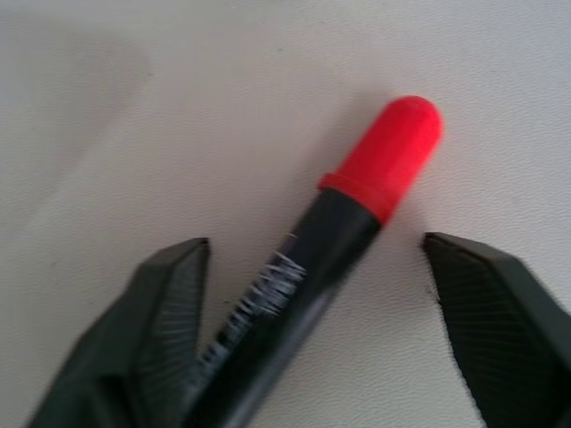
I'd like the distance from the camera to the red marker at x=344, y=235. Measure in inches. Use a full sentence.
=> From the viewpoint of this photo, the red marker at x=344, y=235 is 3.5 inches away.
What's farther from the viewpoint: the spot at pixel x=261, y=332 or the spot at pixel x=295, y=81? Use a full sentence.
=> Of the spot at pixel x=261, y=332 and the spot at pixel x=295, y=81, the one farther from the camera is the spot at pixel x=295, y=81.
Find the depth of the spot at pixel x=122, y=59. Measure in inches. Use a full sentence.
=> The distance between the lens and the spot at pixel x=122, y=59 is 4.3 inches.
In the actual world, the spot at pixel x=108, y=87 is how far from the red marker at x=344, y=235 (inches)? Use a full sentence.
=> Taking depth into account, the spot at pixel x=108, y=87 and the red marker at x=344, y=235 are 3.0 inches apart.
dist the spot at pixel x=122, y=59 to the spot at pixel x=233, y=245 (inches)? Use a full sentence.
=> Taking depth into account, the spot at pixel x=122, y=59 and the spot at pixel x=233, y=245 are 2.4 inches apart.
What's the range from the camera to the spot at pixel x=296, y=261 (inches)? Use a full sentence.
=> The spot at pixel x=296, y=261 has a depth from the camera of 3.5 inches.
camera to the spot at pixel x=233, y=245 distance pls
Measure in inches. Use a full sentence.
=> The spot at pixel x=233, y=245 appears at a camera distance of 4.0 inches.
